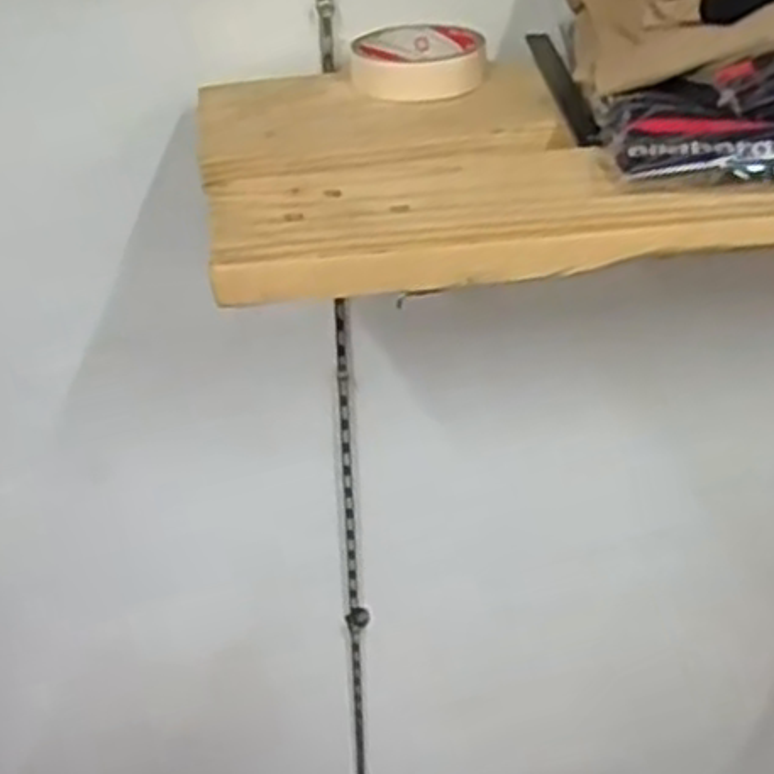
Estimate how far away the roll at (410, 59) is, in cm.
68.9
